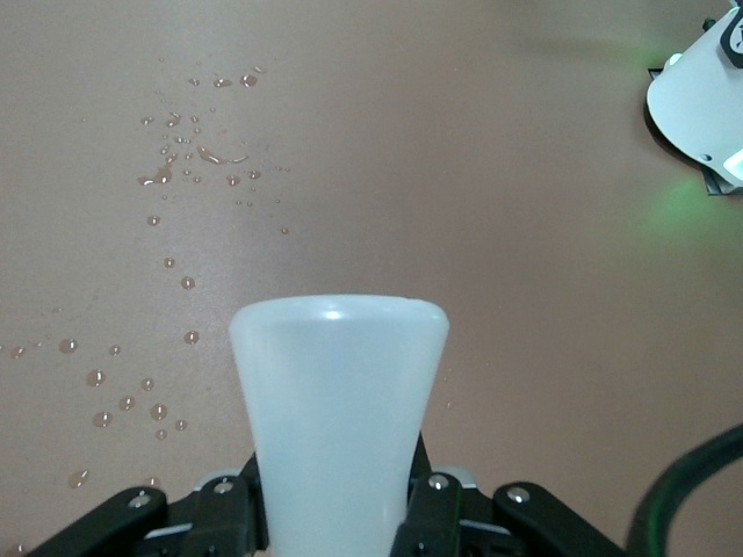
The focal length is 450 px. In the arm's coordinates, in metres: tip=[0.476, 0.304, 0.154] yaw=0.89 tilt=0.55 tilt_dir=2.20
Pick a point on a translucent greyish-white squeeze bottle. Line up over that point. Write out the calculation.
Translucent greyish-white squeeze bottle: pixel (338, 418)
Going straight down, the gripper lands at: (344, 443)
Error right in the image ≈ -0.006 m
Error up in the image ≈ 0.004 m
Image right, in the arm's axes = (cos(yaw), sin(yaw)) = (cos(0.89), sin(0.89)) = (0.629, 0.777)
Image up, in the arm's axes = (-sin(yaw), cos(yaw)) = (-0.777, 0.629)
Move = error right × image right + error up × image up = -0.006 × (0.629, 0.777) + 0.004 × (-0.777, 0.629) = (-0.007, -0.002) m
New position = tip + move = (0.476, 0.304) + (-0.007, -0.002) = (0.469, 0.302) m
Distance to move = √((-0.007)² + (-0.002)²) = 0.007 m
Lined up before the move (within 0.02 m)? 0.007 < 0.02, so yes
